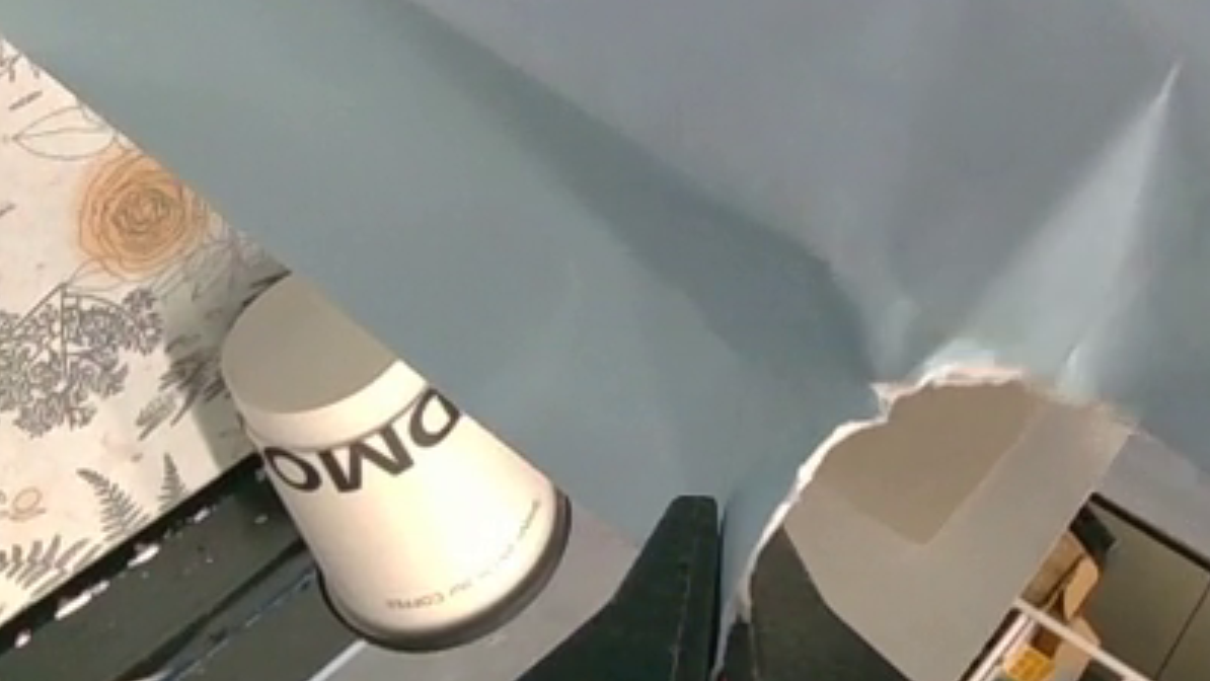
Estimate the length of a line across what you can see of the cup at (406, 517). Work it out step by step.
True size ≈ 12.4 cm
Endpoints: (222, 366), (518, 610)
Size in pixels = √((518 − 222)² + (610 − 366)²) = 384 px
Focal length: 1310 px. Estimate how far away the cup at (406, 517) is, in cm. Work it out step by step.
Depth = focal length × true size ÷ size in pixels = 1310 × 12.4 ÷ 384 = 42.3 cm
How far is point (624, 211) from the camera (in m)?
0.147
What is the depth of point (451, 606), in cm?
42.2
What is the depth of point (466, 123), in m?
0.152
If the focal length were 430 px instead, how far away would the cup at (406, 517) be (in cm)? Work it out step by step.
Depth = focal length × true size ÷ size in pixels = 430 × 12.4 ÷ 384 = 13.9 cm
